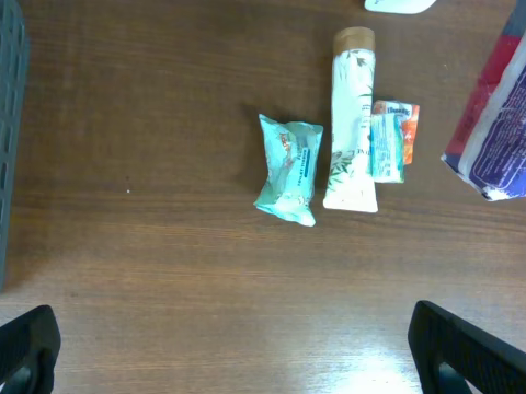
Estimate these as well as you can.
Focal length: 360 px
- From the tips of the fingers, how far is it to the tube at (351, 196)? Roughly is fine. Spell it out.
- thirty-three centimetres
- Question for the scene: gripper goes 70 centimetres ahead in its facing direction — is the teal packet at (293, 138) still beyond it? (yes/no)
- no
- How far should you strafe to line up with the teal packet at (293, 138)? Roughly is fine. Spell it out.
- right by six centimetres
